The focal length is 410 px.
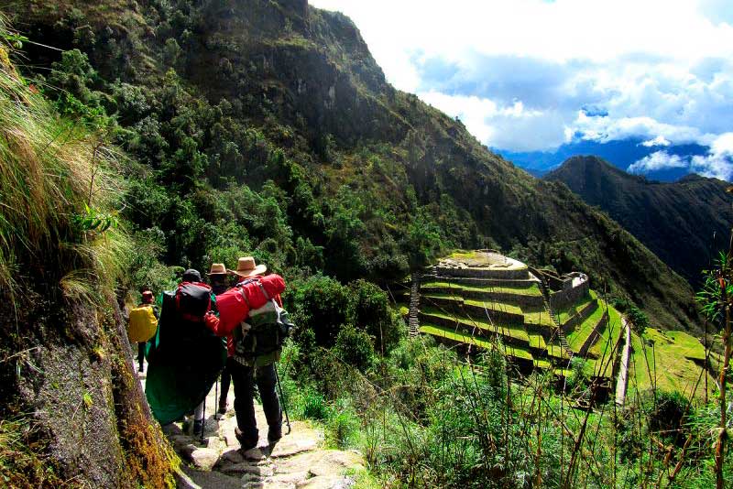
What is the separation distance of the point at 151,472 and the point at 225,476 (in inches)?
33.1

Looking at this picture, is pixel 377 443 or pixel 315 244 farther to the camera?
pixel 315 244

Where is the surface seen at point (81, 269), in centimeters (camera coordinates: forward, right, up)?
(195, -136, -12)

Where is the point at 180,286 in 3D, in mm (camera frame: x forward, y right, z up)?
(3297, -1506, -337)

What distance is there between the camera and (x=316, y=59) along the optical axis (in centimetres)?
6538

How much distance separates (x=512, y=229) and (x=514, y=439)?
75.1 meters

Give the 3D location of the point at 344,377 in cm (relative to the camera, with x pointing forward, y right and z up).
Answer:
(548, -29, -179)

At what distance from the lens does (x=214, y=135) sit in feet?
140

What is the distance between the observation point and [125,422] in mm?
2123

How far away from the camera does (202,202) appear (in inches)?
1182

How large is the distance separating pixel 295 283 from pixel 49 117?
2334cm

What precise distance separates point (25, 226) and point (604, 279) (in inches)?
87.0

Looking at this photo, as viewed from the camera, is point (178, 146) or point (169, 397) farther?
point (178, 146)

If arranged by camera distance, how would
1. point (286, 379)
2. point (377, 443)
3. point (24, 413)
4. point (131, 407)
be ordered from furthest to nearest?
point (286, 379) → point (377, 443) → point (131, 407) → point (24, 413)

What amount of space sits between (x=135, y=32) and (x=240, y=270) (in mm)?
51762

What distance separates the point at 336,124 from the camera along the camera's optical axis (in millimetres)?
65625

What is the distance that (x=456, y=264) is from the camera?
37625 millimetres

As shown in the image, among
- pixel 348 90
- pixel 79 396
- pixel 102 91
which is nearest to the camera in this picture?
pixel 79 396

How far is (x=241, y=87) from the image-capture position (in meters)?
53.5

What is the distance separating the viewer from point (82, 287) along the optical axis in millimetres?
1899

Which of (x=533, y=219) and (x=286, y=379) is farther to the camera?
(x=533, y=219)

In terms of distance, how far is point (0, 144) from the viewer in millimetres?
1596

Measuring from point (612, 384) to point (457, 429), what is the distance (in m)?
1.05
